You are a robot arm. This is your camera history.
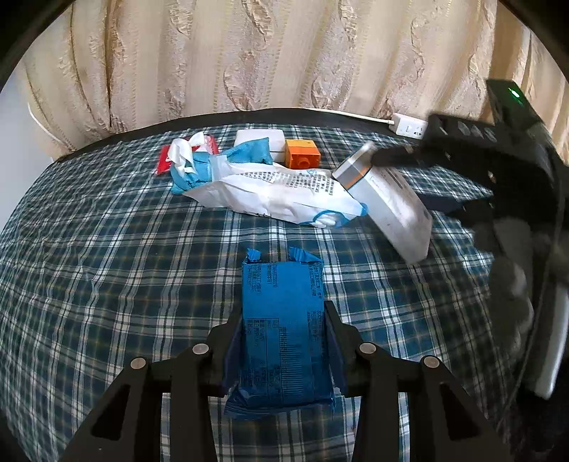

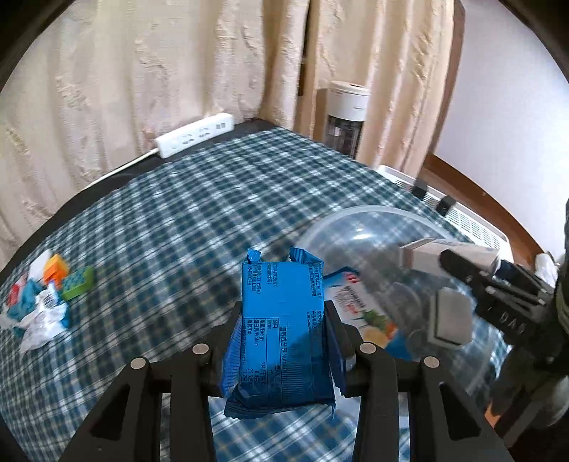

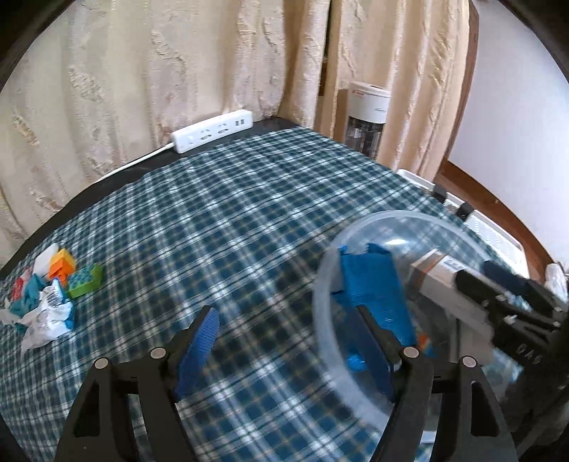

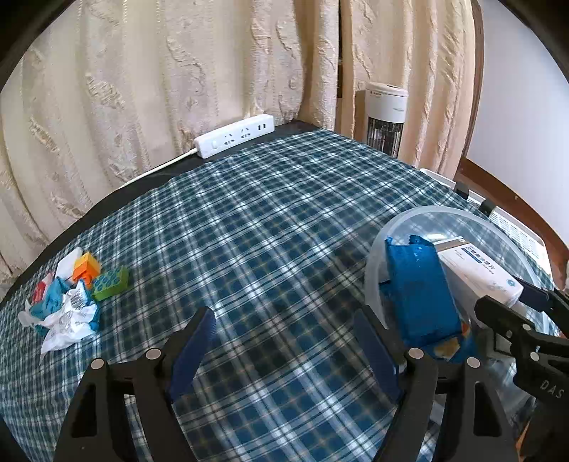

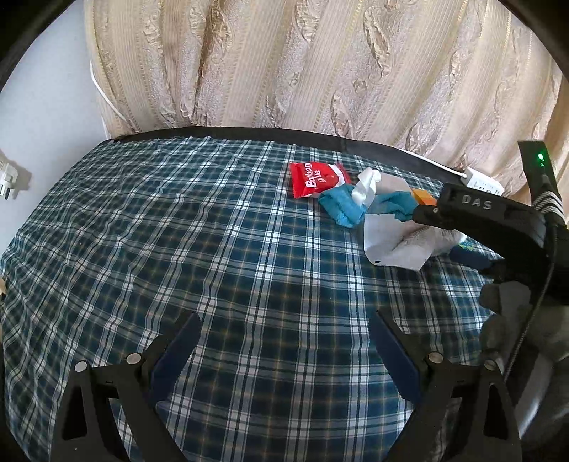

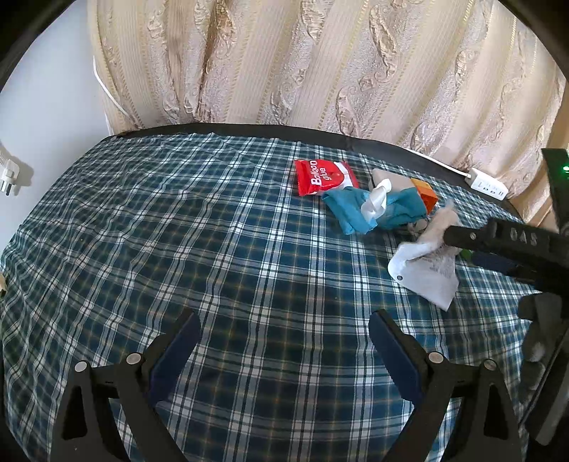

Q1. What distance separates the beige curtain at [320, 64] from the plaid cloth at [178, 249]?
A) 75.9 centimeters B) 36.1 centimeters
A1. B

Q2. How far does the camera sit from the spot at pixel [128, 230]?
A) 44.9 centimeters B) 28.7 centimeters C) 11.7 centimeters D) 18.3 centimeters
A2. D

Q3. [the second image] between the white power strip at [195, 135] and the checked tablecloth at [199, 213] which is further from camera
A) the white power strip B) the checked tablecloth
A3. A

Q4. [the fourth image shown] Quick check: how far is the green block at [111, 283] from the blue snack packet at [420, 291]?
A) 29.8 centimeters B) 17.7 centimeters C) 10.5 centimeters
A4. A

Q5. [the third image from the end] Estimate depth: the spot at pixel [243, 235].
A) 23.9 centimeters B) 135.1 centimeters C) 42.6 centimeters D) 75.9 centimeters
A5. A

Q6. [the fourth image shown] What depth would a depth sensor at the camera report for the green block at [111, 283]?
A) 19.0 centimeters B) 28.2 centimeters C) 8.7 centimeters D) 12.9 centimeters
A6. A

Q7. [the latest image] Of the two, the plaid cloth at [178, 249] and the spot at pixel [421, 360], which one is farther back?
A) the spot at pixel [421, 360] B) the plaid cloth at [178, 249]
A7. B

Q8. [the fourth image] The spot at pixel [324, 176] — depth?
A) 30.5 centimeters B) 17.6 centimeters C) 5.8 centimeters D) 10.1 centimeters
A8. A

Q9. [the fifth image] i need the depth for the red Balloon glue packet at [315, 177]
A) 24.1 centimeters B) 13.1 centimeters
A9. A

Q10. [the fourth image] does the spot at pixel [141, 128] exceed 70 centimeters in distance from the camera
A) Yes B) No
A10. B

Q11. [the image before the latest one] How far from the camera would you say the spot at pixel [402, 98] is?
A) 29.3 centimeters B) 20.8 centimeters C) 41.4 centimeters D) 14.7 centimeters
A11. A

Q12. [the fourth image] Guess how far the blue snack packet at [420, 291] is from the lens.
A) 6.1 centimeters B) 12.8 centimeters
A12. B

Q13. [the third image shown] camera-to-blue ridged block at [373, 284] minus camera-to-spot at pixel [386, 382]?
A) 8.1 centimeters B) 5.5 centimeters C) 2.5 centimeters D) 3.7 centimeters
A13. A

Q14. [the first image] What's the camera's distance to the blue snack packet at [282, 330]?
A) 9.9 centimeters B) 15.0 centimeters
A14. A

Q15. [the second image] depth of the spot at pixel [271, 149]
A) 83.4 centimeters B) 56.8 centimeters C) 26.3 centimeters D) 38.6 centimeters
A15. D

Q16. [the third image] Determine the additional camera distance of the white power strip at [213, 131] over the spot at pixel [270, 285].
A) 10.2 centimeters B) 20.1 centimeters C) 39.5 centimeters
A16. B

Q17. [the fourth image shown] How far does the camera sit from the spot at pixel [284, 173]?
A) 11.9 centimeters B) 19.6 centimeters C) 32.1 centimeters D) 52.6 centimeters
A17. C

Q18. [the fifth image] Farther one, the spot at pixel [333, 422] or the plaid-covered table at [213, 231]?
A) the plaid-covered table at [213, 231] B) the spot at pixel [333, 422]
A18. A

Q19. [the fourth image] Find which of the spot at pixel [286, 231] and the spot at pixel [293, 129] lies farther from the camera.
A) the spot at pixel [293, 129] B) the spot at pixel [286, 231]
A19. A

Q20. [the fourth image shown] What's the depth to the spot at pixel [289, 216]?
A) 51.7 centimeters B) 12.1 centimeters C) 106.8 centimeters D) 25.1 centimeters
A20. D

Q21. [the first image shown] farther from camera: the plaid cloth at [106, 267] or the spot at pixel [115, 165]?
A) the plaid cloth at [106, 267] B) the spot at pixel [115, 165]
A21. B

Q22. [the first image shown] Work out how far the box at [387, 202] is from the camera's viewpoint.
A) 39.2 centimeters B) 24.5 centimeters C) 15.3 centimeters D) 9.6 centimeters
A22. C

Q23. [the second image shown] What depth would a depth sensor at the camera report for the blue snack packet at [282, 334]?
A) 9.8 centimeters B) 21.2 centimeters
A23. A

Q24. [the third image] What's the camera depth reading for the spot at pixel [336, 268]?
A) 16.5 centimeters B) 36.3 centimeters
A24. A

